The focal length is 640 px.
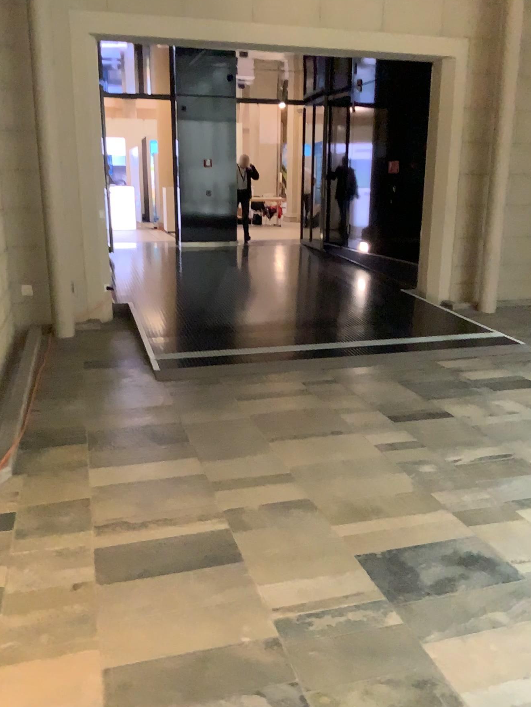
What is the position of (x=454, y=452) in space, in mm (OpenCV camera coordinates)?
(1098, 579, 3748)

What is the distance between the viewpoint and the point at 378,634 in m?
2.24

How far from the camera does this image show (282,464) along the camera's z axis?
3597 mm

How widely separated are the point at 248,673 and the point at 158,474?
155 cm

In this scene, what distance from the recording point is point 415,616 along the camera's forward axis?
2.34m

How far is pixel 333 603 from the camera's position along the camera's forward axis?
7.88 ft

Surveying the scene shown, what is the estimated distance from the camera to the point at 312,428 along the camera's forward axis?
412cm

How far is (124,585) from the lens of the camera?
251cm

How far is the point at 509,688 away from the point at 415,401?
8.91ft

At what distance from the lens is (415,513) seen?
10.0 feet

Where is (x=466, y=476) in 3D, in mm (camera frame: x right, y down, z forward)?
(1073, 661, 3442)

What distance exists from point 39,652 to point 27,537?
30.5 inches

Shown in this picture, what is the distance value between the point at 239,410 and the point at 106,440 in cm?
97

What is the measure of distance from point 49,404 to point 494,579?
3.08 metres

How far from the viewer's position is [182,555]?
272cm

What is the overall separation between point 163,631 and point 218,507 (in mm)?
910

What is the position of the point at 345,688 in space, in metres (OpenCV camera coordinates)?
(0.25, 1.04, 2.00)

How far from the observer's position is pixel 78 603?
7.89ft
